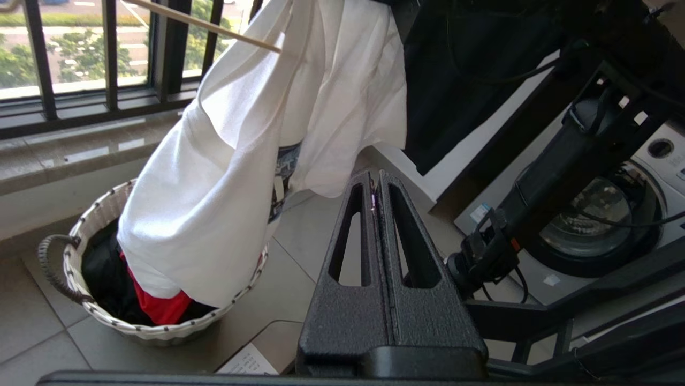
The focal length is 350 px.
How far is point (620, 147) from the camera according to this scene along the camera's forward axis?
420 millimetres

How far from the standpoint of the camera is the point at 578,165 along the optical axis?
1.450 feet

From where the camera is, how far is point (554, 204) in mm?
495

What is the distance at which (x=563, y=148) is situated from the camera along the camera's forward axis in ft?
1.496

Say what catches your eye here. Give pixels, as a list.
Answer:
- red cloth (158, 305)
- washing machine (604, 230)
- laundry basket (81, 225)

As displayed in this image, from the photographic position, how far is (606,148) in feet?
1.374

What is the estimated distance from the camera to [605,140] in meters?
0.411

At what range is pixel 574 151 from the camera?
43.9 cm

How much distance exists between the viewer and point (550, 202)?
0.492 meters
